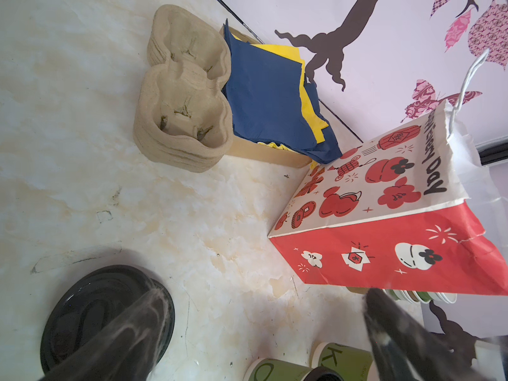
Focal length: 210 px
From the jaws, how far left or right is the black lid at (109, 290) (inches)? -> 5.7 inches to the left
How far forward until the jaws are level with the black lid at (109, 290) (inches)? -> 3.2 inches
